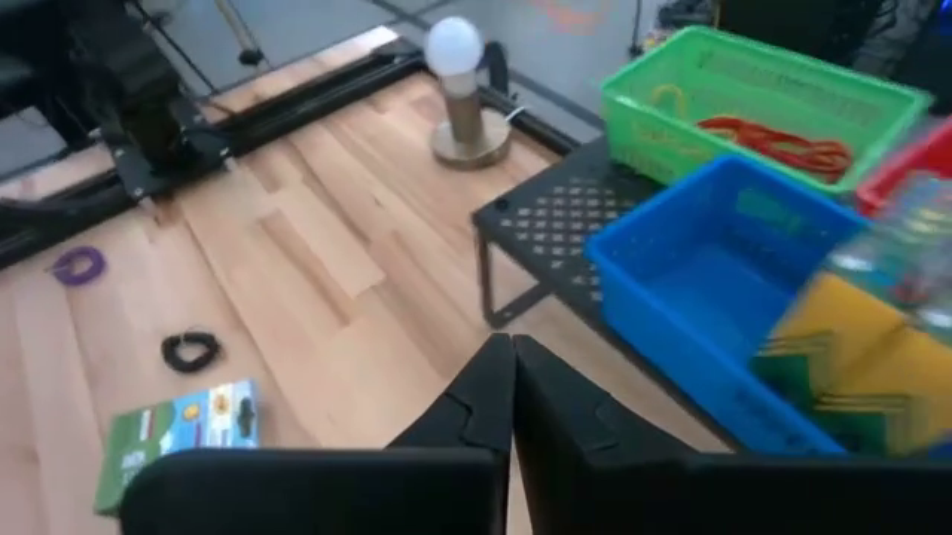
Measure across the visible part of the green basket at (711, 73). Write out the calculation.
Actual span ≈ 15.4 cm
Edges: (604, 82), (877, 159)
Span in pixels = √((877 − 604)² + (159 − 82)²) = 284 px
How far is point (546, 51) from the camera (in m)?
2.436
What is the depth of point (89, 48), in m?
0.471
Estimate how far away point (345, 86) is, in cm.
69.2
